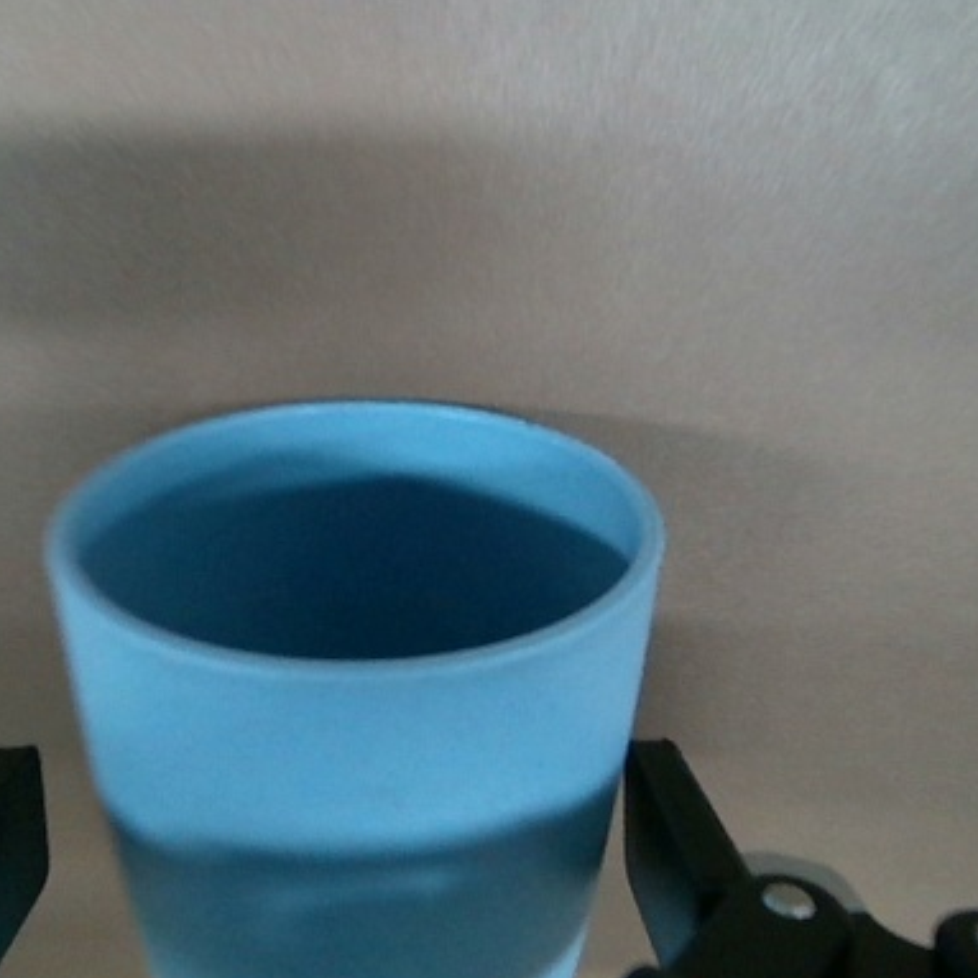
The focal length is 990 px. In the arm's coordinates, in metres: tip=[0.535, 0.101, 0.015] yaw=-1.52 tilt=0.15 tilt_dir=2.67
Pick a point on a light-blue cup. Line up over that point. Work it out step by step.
Light-blue cup: pixel (358, 621)
Going straight down, the gripper lands at: (337, 767)
Gap right in the picture ≈ 0.003 m
Gap up in the picture ≈ 0.019 m
Picture right, in the arm's axes = (cos(yaw), sin(yaw)) = (cos(-1.52), sin(-1.52)) = (0.051, -0.999)
Picture up, in the arm's axes = (-sin(yaw), cos(yaw)) = (0.999, 0.051)
Move = gap right × picture right + gap up × picture up = 0.003 × (0.051, -0.999) + 0.019 × (0.999, 0.051) = (0.019, -0.002) m
Target = tip + move = (0.535, 0.101) + (0.019, -0.002) = (0.554, 0.099) m
Length of the move = √(0.019² + (-0.002)²) = 0.019 m
Lined up to begin with (within 0.02 m)? 0.019 < 0.02, so yes
